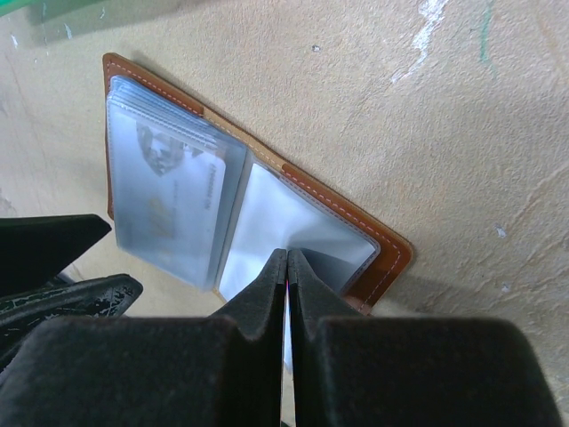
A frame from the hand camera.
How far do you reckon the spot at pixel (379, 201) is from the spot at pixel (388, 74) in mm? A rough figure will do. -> 41 mm
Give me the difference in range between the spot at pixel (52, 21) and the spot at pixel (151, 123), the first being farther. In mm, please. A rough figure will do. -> 44 mm
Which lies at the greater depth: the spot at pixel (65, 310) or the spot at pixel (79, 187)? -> the spot at pixel (79, 187)
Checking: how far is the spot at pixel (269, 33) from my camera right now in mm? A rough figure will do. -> 118 mm
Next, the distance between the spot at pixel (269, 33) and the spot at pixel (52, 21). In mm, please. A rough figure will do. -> 148 mm
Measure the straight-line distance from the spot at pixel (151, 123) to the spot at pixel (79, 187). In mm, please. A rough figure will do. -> 153 mm
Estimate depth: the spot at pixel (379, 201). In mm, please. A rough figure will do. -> 121 mm
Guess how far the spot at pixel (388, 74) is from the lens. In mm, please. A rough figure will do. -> 102 mm
